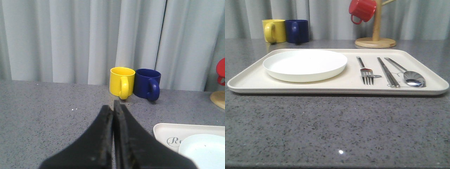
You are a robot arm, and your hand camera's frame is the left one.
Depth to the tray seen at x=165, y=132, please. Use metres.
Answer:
Around 0.436 m
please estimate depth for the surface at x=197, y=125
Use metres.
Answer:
Around 0.453 m
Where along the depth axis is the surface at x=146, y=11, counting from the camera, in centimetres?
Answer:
Around 59.4 cm
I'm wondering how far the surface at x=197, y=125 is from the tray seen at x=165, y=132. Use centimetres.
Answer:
Around 9.1 cm
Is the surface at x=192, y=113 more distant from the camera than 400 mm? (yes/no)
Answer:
Yes
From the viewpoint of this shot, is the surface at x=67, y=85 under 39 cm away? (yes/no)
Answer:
No
